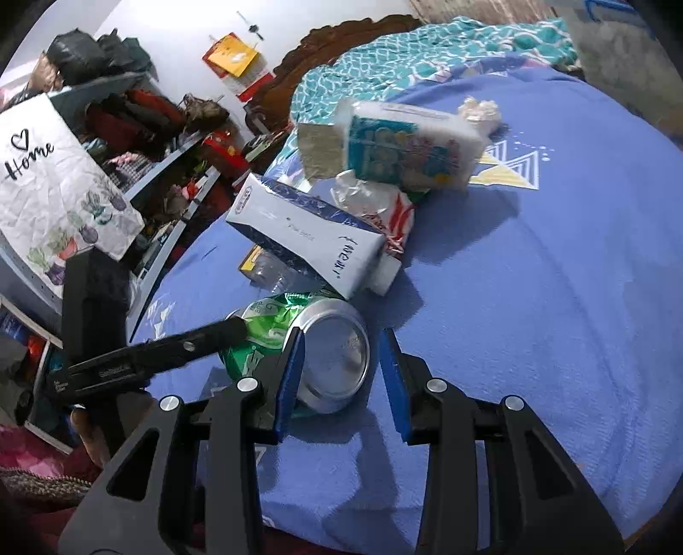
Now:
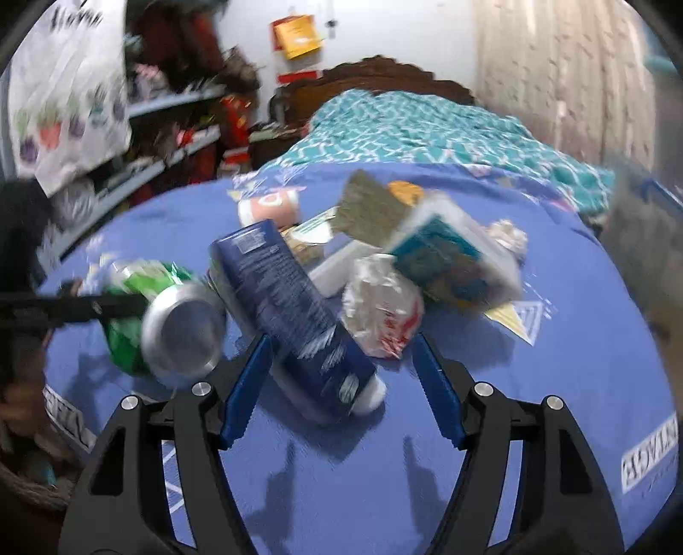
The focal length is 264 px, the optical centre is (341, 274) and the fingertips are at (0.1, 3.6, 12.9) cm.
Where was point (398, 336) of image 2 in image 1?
[391, 233]
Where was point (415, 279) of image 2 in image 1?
[386, 180]
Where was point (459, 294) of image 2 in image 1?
[430, 172]
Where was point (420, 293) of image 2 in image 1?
[400, 189]
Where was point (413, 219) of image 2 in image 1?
[344, 131]
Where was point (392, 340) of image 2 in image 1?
[389, 238]
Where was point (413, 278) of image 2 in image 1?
[383, 180]
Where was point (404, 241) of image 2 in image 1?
[348, 152]
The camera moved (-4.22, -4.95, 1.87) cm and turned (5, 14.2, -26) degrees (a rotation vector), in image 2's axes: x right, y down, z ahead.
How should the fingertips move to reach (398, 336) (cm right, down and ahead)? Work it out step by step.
In image 1: (391, 233)
Lens distortion: small
With the camera's turn undone = (391, 233) rotated by (-5, -14.2, 26) degrees = (334, 267)
Parallax in y = 267 - 336 = -69 px
Pixels from centre = 267 - 274 = -7 px
Depth = (focal length * move down - pixels from centre * move ahead) / parallax = (264 * (-4.95) - (-7) * 1.87) / (-69) = (-1306.8 - (-13.09)) / (-69) = -1293.71 / (-69) = 18.7 cm
Right of the camera ~ 4.2 cm
Down from the camera ~ 4.5 cm
Offset = (right, down, depth) - fingertips = (4.2, 4.5, 18.7) - (0.1, 3.6, 12.9) = (4.1, 0.9, 5.8) cm
Would closing now pinch that exact spot? no
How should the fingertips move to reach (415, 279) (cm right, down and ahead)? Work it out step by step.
In image 1: (386, 180)
Lens distortion: small
With the camera's turn undone = (386, 180) rotated by (-5, -14.2, 26) degrees = (352, 220)
Parallax in x = 352 - 415 = -63 px
Pixels from centre = 352 - 341 = 11 px
Depth = (focal length * move right - pixels from centre * move ahead) / parallax = (264 * (-4.22) - 11 * 1.87) / (-63) = (-1114.08 - 20.57) / (-63) = -1134.65 / (-63) = 18.0 cm
Right of the camera ~ 5.2 cm
Down from the camera ~ 0.3 cm
Offset = (right, down, depth) - fingertips = (5.2, 0.3, 18.0) - (0.1, 3.6, 12.9) = (5.1, -3.3, 5.1) cm
Would closing now pinch that exact spot? no
